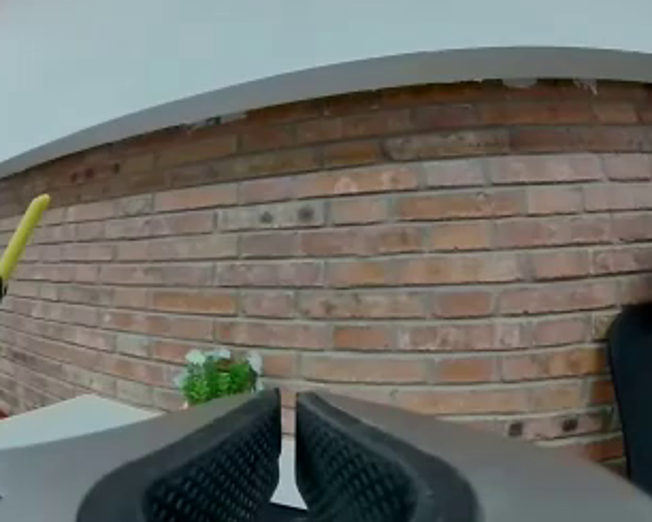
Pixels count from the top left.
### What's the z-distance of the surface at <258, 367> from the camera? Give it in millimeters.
625 millimeters.

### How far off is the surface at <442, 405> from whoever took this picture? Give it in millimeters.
585 millimeters.

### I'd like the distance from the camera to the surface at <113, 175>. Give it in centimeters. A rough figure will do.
77 centimeters.

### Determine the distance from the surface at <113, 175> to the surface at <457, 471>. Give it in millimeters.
988 millimeters.

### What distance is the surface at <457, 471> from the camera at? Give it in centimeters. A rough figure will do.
6 centimeters.

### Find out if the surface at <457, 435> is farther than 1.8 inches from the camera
Yes.

